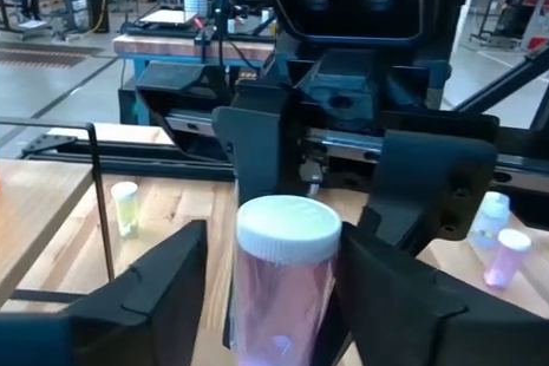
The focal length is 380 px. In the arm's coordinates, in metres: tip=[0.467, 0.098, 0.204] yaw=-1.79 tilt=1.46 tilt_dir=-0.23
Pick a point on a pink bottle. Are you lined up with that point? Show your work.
Pink bottle: pixel (276, 311)
Where the gripper would land, going straight down: (276, 239)
Offset right in the picture ≈ 0.000 m
Offset up in the picture ≈ -0.013 m
Picture right, in the arm's axes = (cos(yaw), sin(yaw)) = (cos(-1.79), sin(-1.79)) = (-0.217, -0.976)
Picture up, in the arm's axes = (-sin(yaw), cos(yaw)) = (0.976, -0.217)
Move = offset right × picture right + offset up × picture up = 0.000 × (-0.217, -0.976) + (-0.013) × (0.976, -0.217) = (-0.013, 0.003) m
Target = tip + move = (0.467, 0.098) + (-0.013, 0.003) = (0.454, 0.101) m
Distance to move = √((-0.013)² + 0.003²) = 0.013 m
Lined up (within 0.02 m)? 0.013 < 0.02, so yes
